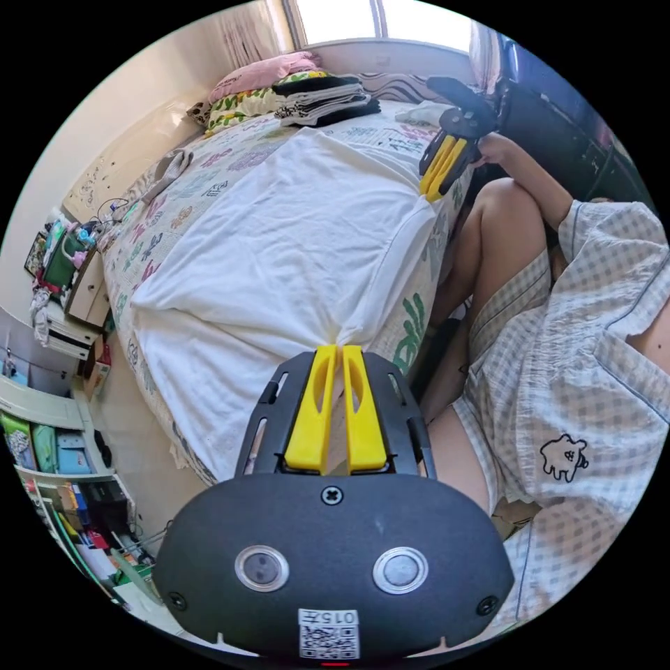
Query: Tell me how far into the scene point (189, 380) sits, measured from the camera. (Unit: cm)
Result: 17.6cm
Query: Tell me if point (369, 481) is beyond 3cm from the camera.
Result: yep
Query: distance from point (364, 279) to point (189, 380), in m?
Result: 0.217m
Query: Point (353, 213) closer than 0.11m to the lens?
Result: nope
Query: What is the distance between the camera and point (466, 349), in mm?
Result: 461mm
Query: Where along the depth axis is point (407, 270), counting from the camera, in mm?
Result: 218mm
